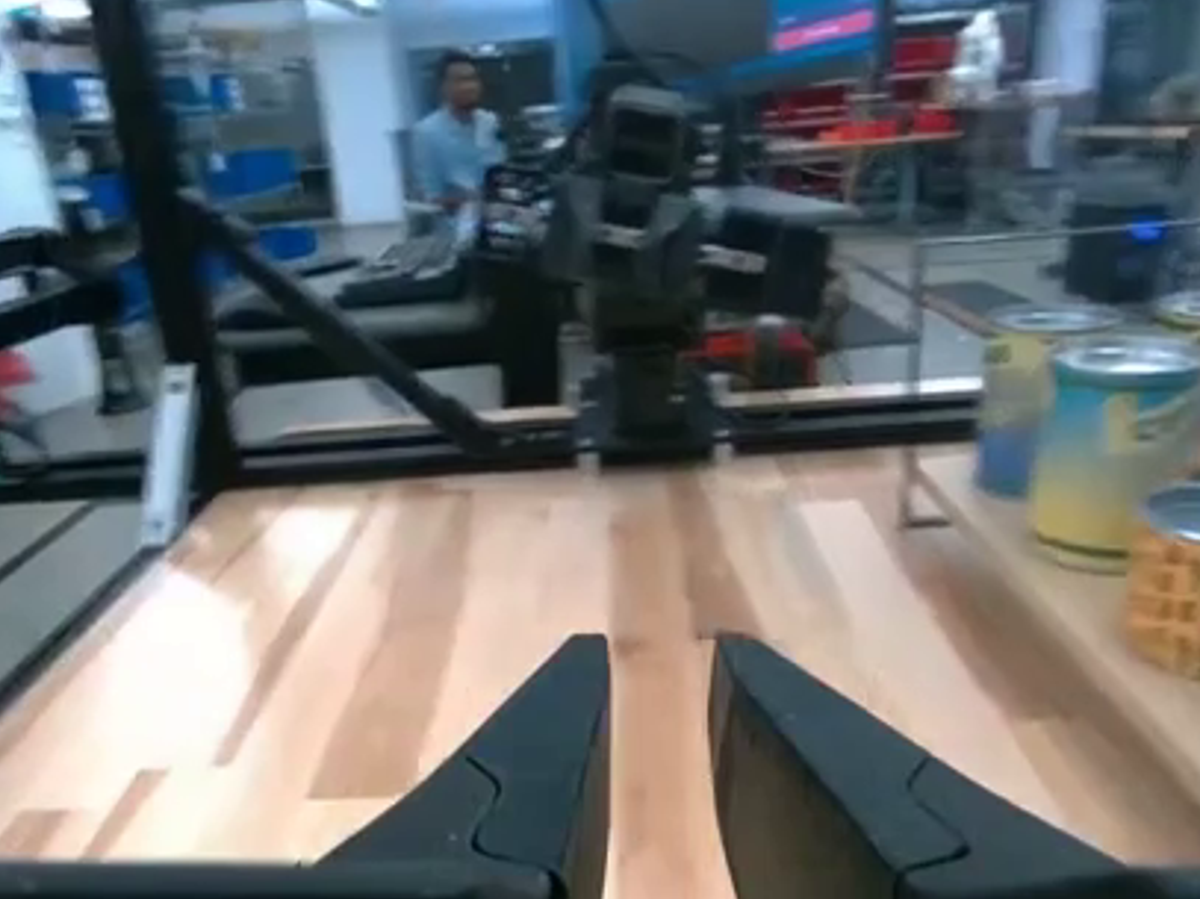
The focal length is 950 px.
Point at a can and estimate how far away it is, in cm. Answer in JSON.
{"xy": [1027, 328], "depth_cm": 50.8}
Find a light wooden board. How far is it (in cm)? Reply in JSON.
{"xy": [1192, 717], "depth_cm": 34.7}
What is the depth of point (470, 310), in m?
1.118
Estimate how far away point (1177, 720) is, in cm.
34.6
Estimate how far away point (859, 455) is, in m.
0.763
